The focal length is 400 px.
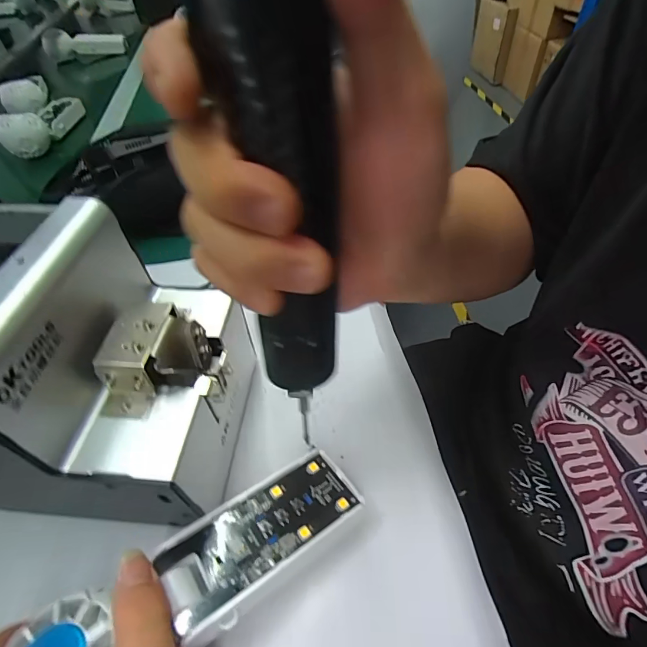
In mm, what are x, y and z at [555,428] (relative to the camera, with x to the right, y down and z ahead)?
(173, 78, 295)

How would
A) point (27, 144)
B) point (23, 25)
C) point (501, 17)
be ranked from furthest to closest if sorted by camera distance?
point (501, 17) → point (23, 25) → point (27, 144)

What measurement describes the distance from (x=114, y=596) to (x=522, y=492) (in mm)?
285

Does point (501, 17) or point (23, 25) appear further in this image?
point (501, 17)

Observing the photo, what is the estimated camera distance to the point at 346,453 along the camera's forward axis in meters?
0.263

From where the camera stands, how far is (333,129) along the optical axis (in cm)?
12.7

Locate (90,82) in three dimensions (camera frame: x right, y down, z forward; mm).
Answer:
(-589, -609, 1000)

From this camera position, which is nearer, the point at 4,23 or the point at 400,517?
the point at 400,517

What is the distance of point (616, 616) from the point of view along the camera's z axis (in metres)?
0.229

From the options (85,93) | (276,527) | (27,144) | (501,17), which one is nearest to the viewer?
(276,527)

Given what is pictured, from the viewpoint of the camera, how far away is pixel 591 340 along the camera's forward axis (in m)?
0.252

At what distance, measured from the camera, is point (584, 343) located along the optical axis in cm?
25.7

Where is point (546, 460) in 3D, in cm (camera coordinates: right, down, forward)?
(17.1, 10.5, 30.3)

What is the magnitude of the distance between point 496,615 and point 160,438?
20.2 cm

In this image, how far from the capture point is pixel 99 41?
94.1cm

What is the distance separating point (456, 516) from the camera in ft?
0.810

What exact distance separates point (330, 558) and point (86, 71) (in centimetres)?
122.8

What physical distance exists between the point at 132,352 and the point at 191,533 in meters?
0.097

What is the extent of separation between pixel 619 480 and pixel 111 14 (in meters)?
1.726

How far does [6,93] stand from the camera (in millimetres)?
667

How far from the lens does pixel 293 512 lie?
0.214 metres

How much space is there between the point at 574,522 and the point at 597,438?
0.063m
